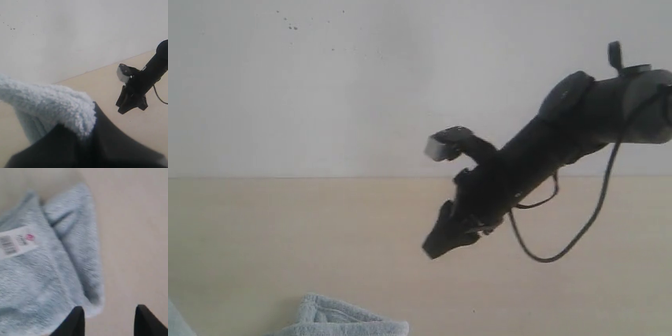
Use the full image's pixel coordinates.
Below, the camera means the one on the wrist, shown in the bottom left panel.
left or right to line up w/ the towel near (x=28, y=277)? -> Left for the towel near (x=28, y=277).
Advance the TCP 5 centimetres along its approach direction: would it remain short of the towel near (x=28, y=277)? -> Yes.
